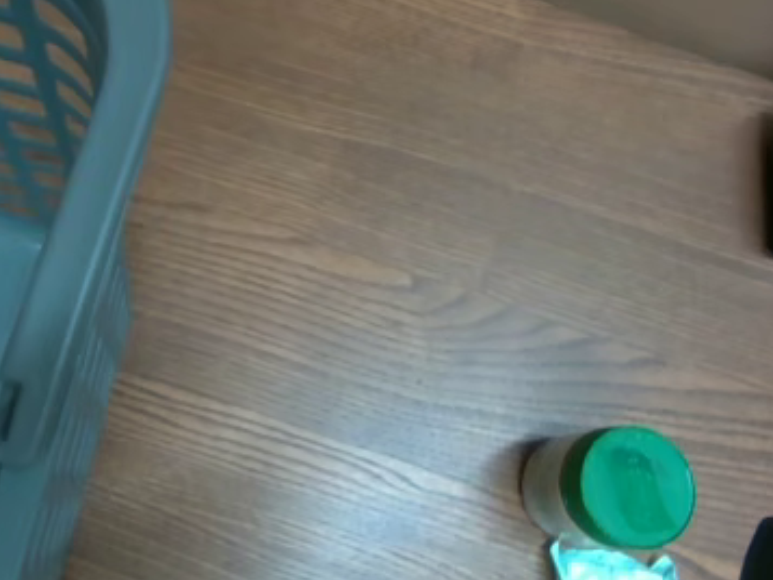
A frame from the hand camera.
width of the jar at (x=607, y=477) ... 6.1 cm.
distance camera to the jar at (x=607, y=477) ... 37.5 cm.
